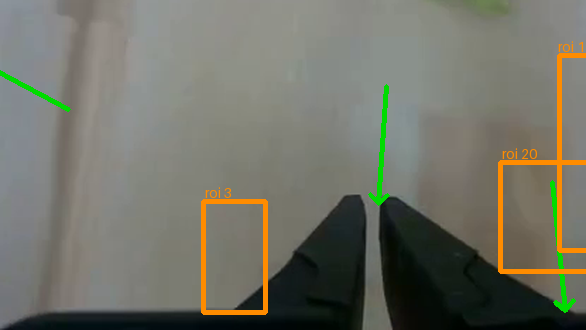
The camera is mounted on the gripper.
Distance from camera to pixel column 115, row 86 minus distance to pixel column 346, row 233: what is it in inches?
2.0

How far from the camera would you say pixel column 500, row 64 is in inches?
5.0

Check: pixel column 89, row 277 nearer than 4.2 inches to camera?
No.

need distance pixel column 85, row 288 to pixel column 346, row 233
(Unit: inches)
3.4

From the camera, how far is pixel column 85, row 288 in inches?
5.2

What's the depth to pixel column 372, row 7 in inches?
5.1

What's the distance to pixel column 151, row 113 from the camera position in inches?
5.2

